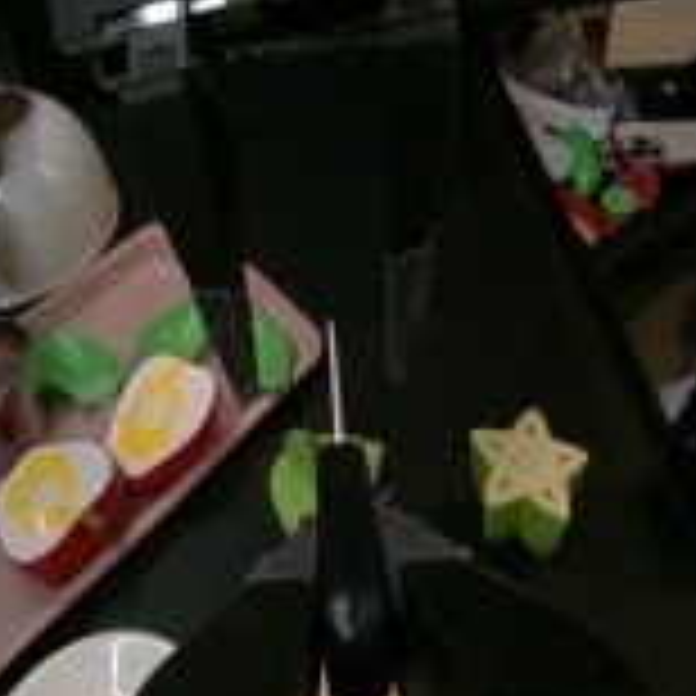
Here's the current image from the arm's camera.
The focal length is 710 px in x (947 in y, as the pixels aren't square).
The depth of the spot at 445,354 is 38 cm.
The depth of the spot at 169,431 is 32 cm.
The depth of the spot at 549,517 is 28 cm.
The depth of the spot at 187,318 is 38 cm.
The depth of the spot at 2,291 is 39 cm.
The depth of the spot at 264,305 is 40 cm.
